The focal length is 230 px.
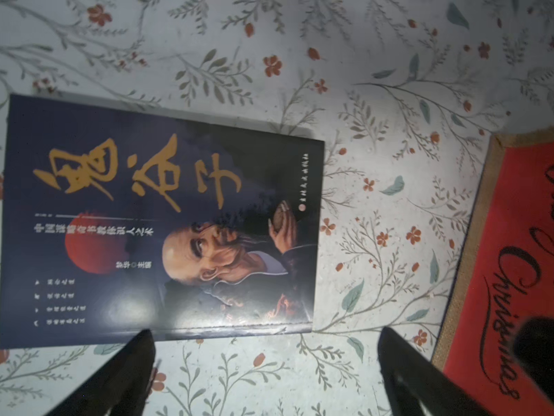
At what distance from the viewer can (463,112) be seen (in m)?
0.25

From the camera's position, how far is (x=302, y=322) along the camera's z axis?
0.625 ft

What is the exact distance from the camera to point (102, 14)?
156 mm

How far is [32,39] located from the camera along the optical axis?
0.477 feet

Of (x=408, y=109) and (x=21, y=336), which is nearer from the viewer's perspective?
(x=21, y=336)

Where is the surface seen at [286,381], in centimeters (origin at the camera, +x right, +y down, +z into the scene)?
(0.8, 14.0, 20.1)

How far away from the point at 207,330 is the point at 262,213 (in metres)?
0.09

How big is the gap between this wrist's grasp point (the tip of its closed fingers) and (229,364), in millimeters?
121

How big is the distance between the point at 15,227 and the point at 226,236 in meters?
0.13

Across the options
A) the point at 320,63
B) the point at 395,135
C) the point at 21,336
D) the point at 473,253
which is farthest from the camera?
the point at 473,253

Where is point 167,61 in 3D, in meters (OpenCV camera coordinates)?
(-0.082, -0.103, 0.170)

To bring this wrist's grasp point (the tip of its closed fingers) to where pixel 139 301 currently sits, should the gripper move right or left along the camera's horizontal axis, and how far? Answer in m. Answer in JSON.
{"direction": "left", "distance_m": 0.092}

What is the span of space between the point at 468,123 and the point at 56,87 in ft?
1.19

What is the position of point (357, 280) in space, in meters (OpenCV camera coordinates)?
(0.073, 0.062, 0.219)

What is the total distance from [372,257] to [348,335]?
2.77 inches

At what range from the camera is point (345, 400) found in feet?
0.71

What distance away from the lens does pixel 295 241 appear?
0.619 ft

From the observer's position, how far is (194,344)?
0.18 m

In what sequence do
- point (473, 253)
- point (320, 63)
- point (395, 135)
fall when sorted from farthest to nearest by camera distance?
point (473, 253)
point (395, 135)
point (320, 63)

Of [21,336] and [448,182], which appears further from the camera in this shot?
[448,182]

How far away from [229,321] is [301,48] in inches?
8.56

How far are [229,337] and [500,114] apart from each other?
1.149 ft

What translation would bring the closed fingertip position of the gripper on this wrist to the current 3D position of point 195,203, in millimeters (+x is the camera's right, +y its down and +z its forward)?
(-55, -53, 72)

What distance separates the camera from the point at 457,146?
25.0cm

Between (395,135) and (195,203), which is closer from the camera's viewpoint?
(195,203)

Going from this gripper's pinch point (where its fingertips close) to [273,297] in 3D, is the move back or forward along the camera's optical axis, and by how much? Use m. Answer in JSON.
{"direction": "forward", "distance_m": 0.090}

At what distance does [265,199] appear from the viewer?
7.14 inches
